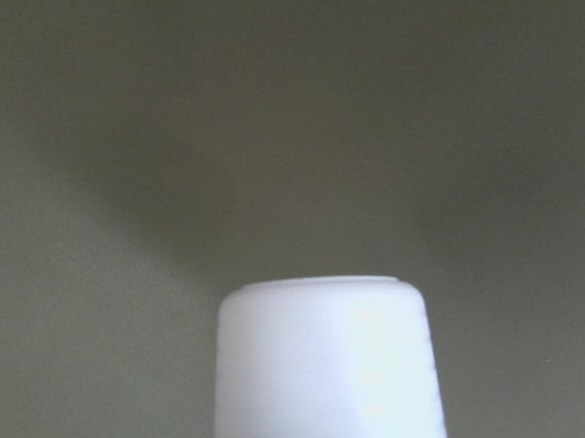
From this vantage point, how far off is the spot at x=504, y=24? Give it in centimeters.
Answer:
15.9 centimeters.
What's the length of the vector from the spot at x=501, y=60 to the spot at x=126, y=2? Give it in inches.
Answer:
5.0 inches.
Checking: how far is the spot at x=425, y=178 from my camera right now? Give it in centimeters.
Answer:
19.6 centimeters.
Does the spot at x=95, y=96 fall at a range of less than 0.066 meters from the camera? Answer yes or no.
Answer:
No.
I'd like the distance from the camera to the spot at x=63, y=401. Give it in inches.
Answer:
10.8 inches.
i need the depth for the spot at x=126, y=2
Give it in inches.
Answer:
5.6 inches.
